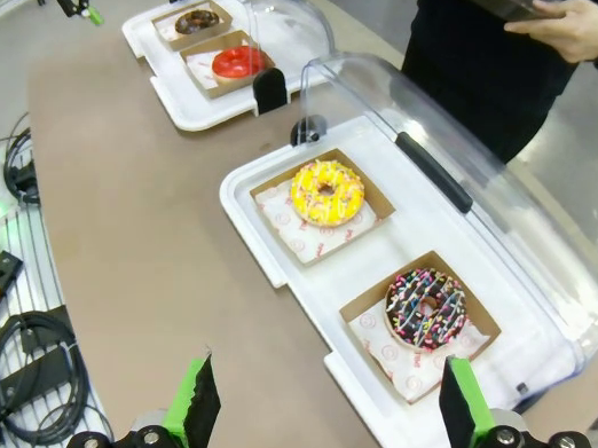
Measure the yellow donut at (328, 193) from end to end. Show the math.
Real size ≈ 9.2 cm
Edge pixels: (291, 193), (363, 193)
Size in pixels = 363 - 291 = 72 px
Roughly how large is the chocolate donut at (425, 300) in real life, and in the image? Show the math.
Real size ≈ 9.0 cm
Edge pixels: (423, 270), (428, 350)
Size in pixels = √((428 - 423)² + (350 - 270)²) = 80 px
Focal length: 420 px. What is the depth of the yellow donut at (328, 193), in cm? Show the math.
Distance = focal length · real size / size in pixels = 420 · 9.2 / 72 = 53.7 cm
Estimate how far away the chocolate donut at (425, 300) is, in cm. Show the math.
Distance = focal length · real size / size in pixels = 420 · 9.0 / 80 = 47.2 cm
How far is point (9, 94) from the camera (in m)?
1.763
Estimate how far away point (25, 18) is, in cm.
222.1
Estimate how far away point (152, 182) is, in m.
0.570
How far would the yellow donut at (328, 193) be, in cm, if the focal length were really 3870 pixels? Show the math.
Distance = focal length · real size / size in pixels = 3870 · 9.2 / 72 = 494.5 cm
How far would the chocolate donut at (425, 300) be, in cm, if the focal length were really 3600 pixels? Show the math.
Distance = focal length · real size / size in pixels = 3600 · 9.0 / 80 = 405.0 cm
